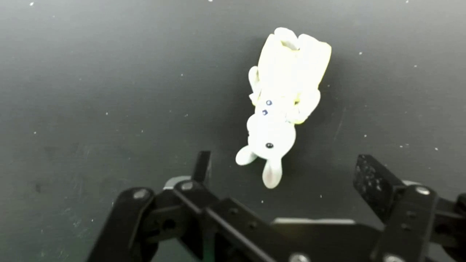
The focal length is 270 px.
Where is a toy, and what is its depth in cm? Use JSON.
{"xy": [276, 120], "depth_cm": 15.8}
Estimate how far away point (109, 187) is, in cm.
22.6
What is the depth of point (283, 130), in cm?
16.0
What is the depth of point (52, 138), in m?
0.214
